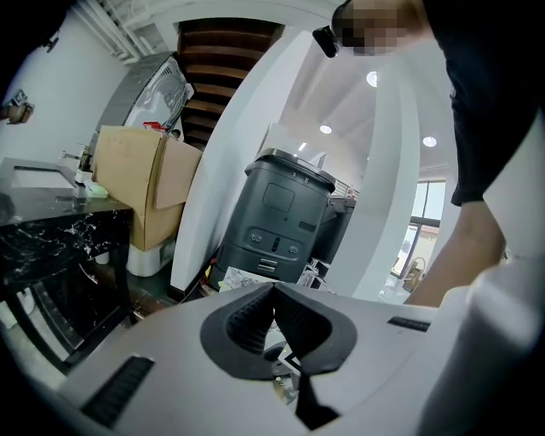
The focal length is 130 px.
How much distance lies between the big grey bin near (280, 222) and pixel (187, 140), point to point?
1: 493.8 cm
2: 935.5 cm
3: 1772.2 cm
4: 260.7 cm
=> 4: 260.7 cm
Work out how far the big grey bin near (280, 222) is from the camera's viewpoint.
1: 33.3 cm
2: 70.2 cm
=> 2: 70.2 cm
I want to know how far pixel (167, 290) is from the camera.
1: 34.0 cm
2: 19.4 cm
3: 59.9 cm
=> 3: 59.9 cm
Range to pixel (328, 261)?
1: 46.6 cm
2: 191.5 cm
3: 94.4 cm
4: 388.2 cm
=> 3: 94.4 cm
